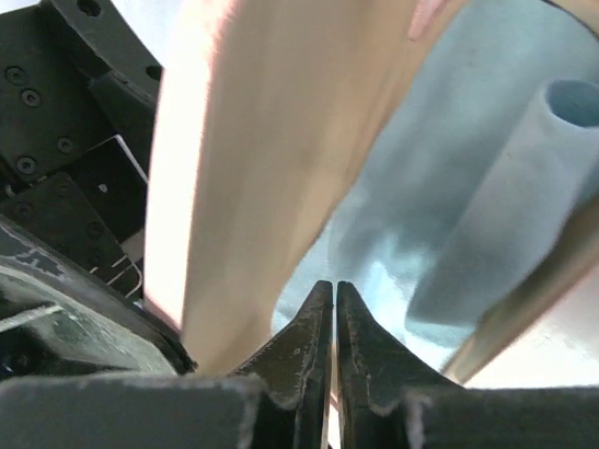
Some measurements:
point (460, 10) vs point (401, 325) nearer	point (460, 10)
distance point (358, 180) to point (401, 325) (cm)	5.5
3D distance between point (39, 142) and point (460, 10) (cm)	14.3
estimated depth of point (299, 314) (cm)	11.1
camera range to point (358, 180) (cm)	13.7
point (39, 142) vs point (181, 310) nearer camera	point (181, 310)
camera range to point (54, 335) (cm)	13.5
